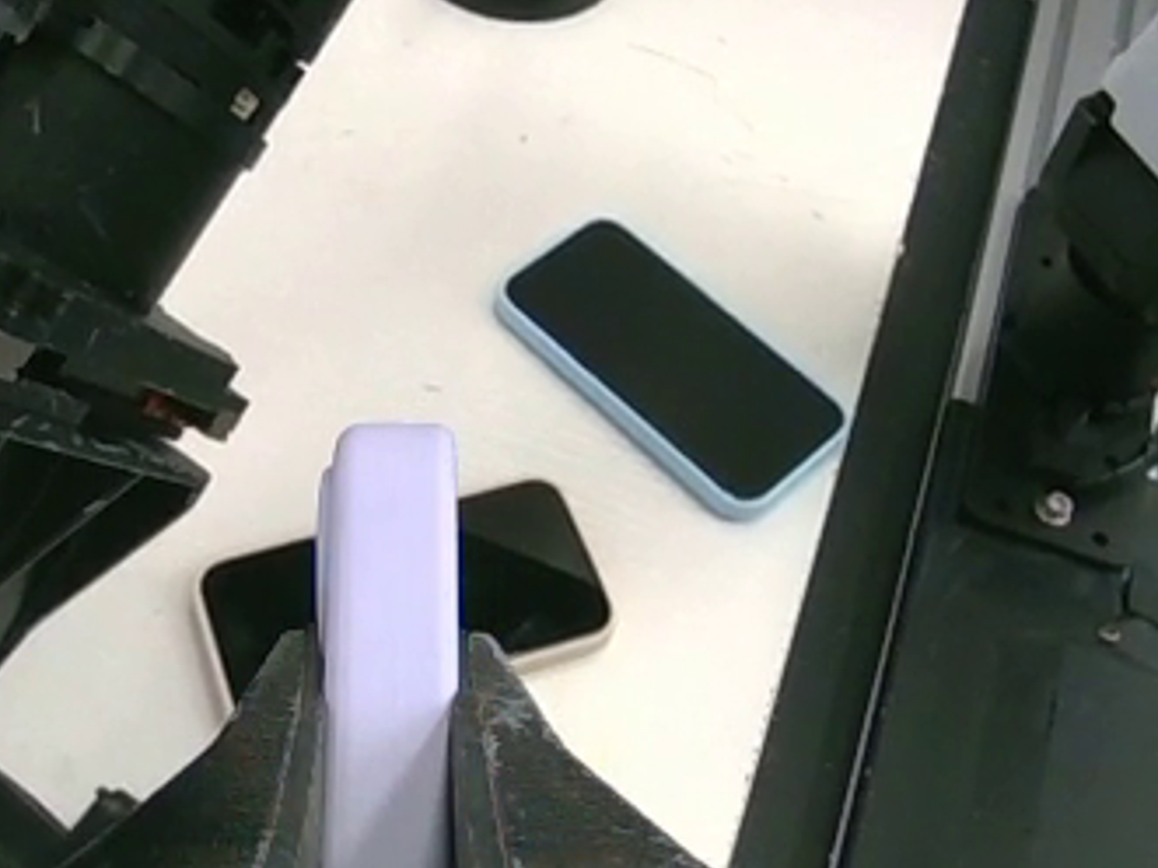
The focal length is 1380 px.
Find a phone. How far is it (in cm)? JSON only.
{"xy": [624, 327], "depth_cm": 58.7}
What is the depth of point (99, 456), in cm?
25.2
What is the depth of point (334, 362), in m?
0.578
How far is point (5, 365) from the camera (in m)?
0.213
